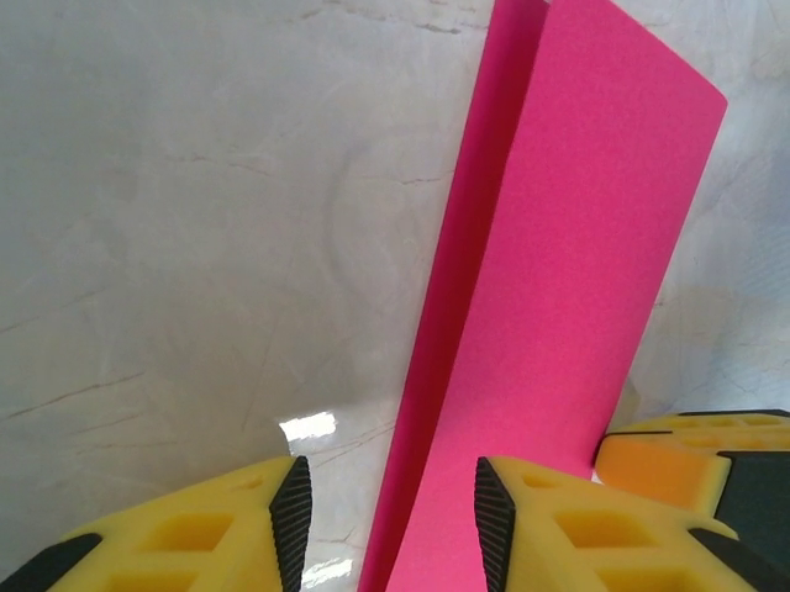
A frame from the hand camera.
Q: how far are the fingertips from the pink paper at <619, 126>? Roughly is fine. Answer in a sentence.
Distance from the claw tips to the pink paper at <619, 126> is estimated at 0.10 metres.

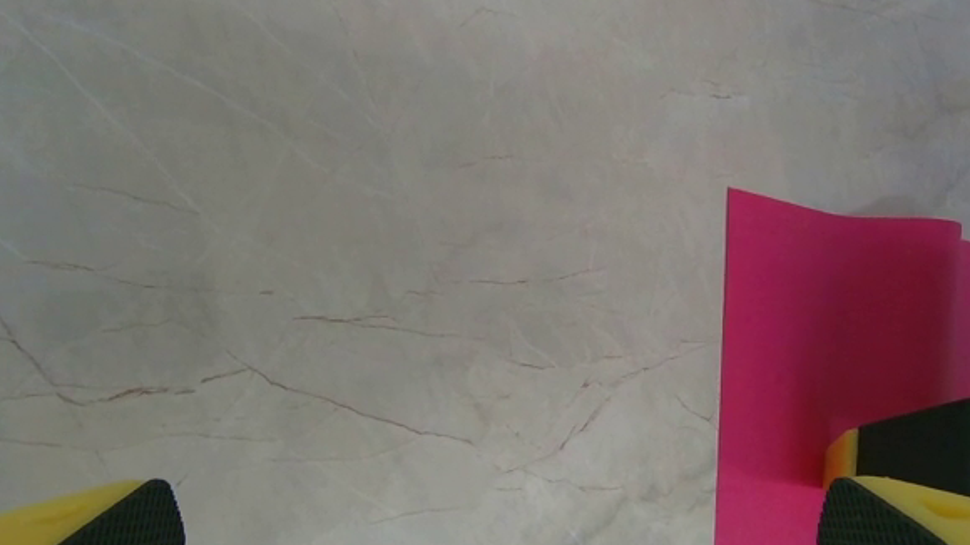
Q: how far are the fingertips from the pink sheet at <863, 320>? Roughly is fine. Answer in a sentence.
Distance from the claw tips to the pink sheet at <863, 320> is estimated at 0.21 metres.

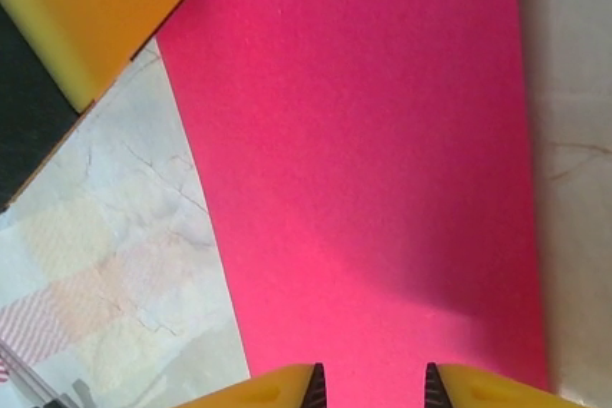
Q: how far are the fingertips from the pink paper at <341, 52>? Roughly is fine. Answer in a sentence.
Distance from the claw tips to the pink paper at <341, 52> is estimated at 0.06 metres.

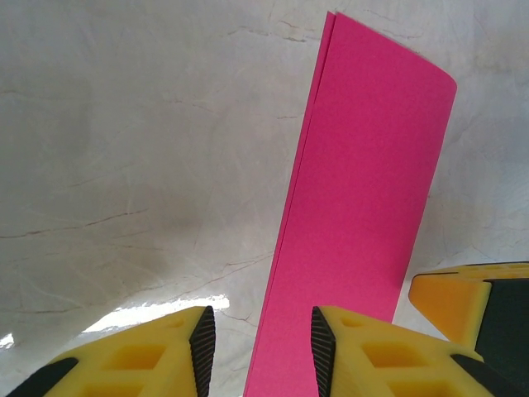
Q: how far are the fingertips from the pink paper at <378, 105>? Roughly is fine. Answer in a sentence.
Distance from the claw tips to the pink paper at <378, 105> is estimated at 0.11 metres.

